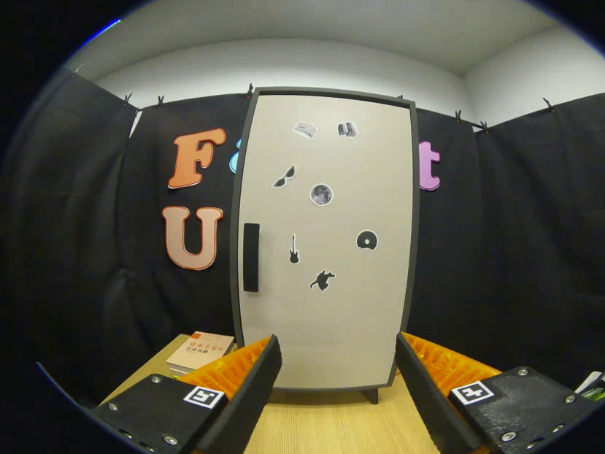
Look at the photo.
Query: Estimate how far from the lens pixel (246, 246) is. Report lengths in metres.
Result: 0.402
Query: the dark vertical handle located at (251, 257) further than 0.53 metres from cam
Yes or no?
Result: No.
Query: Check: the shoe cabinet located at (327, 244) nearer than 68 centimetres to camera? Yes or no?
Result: Yes.
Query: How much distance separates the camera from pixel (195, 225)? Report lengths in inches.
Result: 35.4
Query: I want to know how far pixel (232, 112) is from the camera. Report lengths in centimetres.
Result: 92.5
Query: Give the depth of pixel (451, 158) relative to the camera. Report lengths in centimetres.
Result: 98.7
